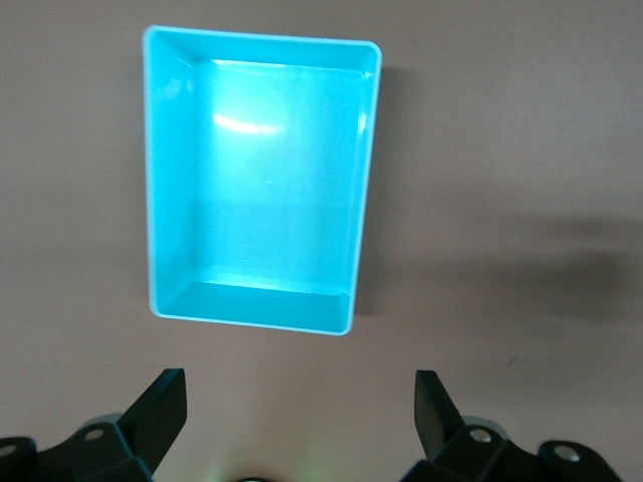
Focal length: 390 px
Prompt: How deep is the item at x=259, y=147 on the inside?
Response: 10 centimetres

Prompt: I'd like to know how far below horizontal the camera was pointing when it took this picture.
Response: 76 deg

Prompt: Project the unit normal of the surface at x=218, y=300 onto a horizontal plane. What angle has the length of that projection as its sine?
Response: 87 deg

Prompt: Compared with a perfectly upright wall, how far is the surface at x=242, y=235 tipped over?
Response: 89 deg

